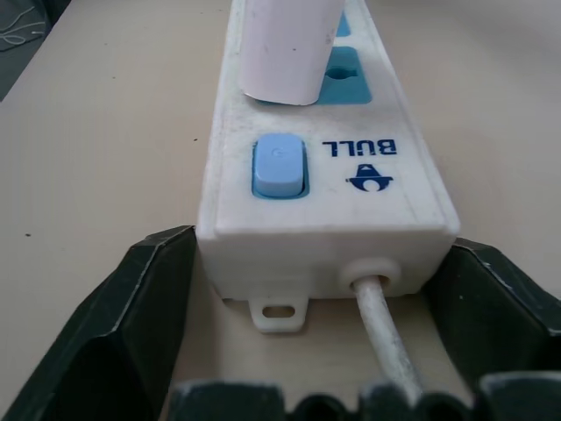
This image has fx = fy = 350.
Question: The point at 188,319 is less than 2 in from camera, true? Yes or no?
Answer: No.

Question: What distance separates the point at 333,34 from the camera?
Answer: About 8.5 cm.

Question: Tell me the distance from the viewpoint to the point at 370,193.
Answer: About 7.7 cm.

